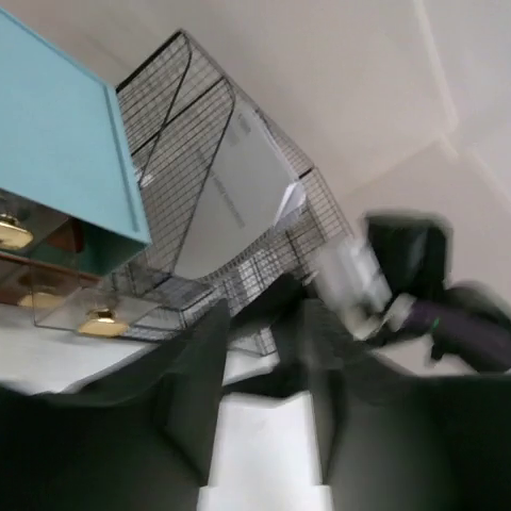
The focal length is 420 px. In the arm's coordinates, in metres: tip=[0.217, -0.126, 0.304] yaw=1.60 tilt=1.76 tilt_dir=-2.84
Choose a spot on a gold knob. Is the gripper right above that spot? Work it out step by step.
Gold knob: pixel (102, 324)
Spot straight below the gripper: (11, 456)
Offset right in the picture ≈ 0.021 m
Offset up in the picture ≈ 0.141 m
Picture right, in the arm's axes = (cos(yaw), sin(yaw)) = (cos(1.60), sin(1.60)) = (-0.029, 1.000)
Picture up, in the arm's axes = (-sin(yaw), cos(yaw)) = (-1.000, -0.029)
Move = offset right × picture right + offset up × picture up = 0.021 × (-0.029, 1.000) + 0.141 × (-1.000, -0.029) = (-0.142, 0.017) m
Goal = tip + move = (0.217, -0.126) + (-0.142, 0.017) = (0.075, -0.109) m
Length of the move = √((-0.142)² + 0.017²) = 0.143 m
Lined up (within 0.02 m)? 0.143 ≥ 0.02, so no
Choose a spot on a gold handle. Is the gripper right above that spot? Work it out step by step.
Gold handle: pixel (1, 231)
Spot straight below the gripper: (11, 456)
Offset right in the picture ≈ -0.079 m
Offset up in the picture ≈ 0.148 m
Picture right, in the arm's axes = (cos(yaw), sin(yaw)) = (cos(1.60), sin(1.60)) = (-0.029, 1.000)
Picture up, in the arm's axes = (-sin(yaw), cos(yaw)) = (-1.000, -0.029)
Move = offset right × picture right + offset up × picture up = -0.079 × (-0.029, 1.000) + 0.148 × (-1.000, -0.029) = (-0.146, -0.083) m
Goal = tip + move = (0.217, -0.126) + (-0.146, -0.083) = (0.071, -0.209) m
Length of the move = √((-0.146)² + (-0.083)²) = 0.168 m
Lined up (within 0.02 m)? 0.168 ≥ 0.02, so no
